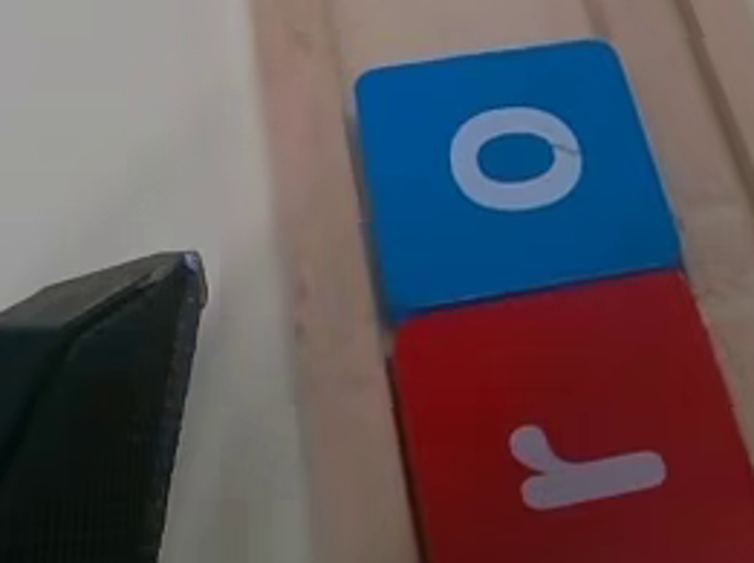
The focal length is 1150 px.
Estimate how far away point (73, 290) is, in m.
0.089
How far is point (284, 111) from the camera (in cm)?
14.0
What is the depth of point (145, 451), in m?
0.087
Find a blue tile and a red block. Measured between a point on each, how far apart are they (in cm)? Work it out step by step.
Blue tile: at (507, 160), depth ≈ 12.9 cm
Red block: at (585, 486), depth ≈ 10.8 cm
Difference across the image ≈ 3.2 cm
Depth difference = 12.9 - 10.8 = 2.1 cm
Distance = sqrt(difference across the image^2 + depth difference^2) = sqrt(3.2^2 + 2.1^2) = 3.8 cm
